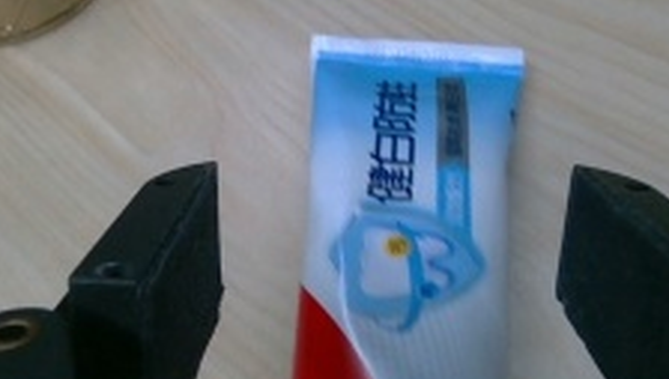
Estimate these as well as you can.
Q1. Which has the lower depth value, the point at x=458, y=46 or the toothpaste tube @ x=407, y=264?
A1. the toothpaste tube @ x=407, y=264

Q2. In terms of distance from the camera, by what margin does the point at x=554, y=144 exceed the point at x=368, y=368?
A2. about 4.7cm

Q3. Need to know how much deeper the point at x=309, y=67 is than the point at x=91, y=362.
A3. about 12.2cm

